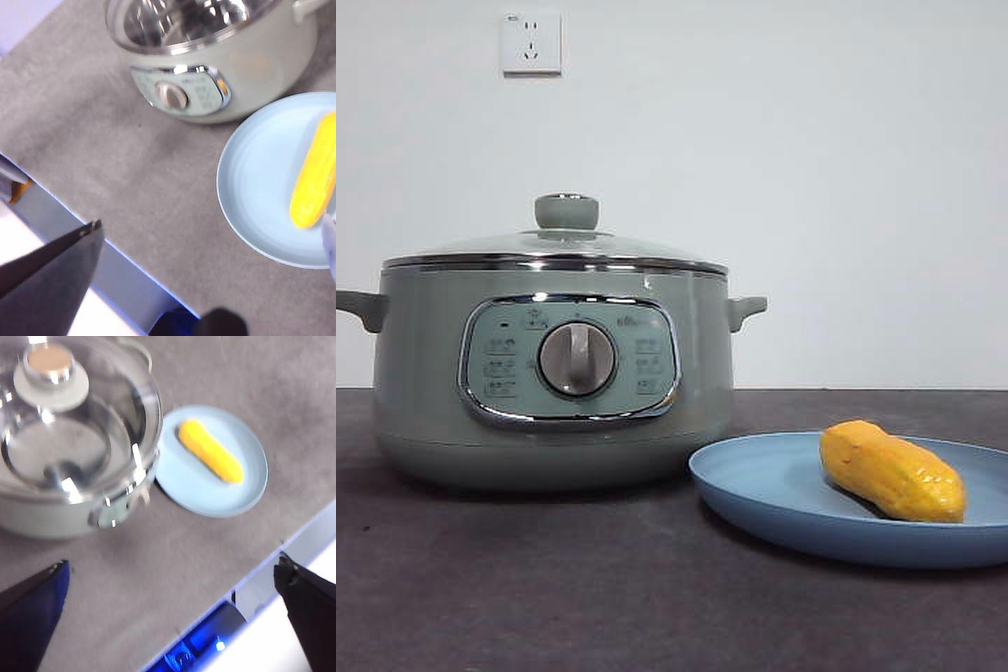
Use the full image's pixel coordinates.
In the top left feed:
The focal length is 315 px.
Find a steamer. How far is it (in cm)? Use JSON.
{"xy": [217, 57], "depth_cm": 31.1}
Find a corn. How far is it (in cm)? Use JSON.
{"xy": [325, 169], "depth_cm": 30.3}
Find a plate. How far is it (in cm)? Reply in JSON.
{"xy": [259, 176], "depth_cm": 36.1}
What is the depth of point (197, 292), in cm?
32.2
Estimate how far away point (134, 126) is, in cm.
47.2
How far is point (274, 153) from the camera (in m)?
0.369
